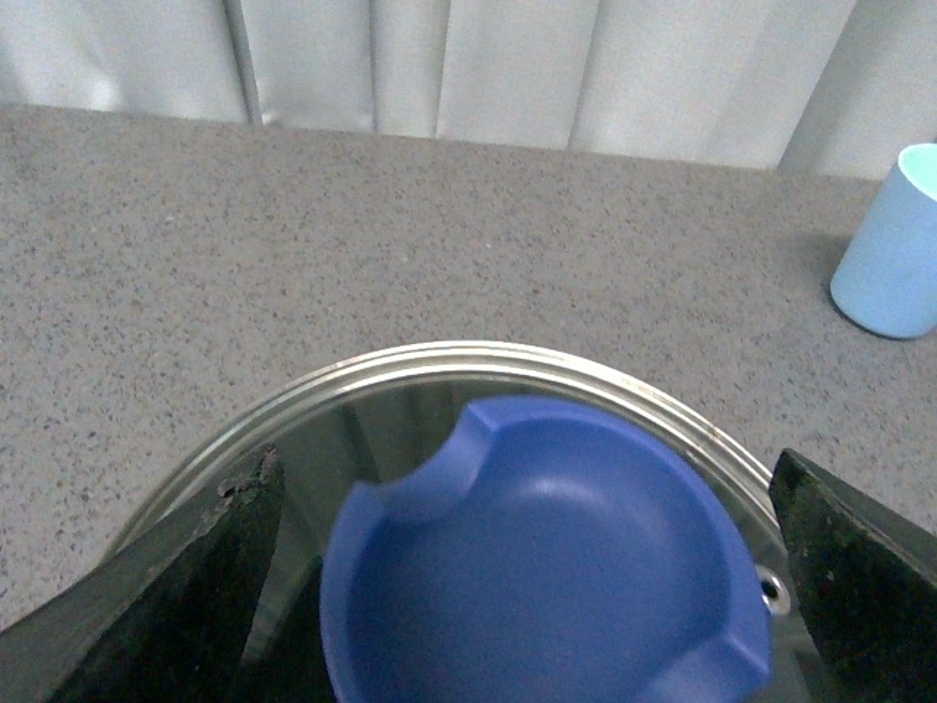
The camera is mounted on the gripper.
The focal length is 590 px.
What is the depth of the cup relative to the blue plate at <554, 560>, as seen from the camera: farther or closer?
farther
OK, so which way does the cup need to be slid to line up with the gripper, left or right in this view?
left
in this photo, which way does the cup have to slide to end up at the blue plate at <554, 560>: right or left?
left
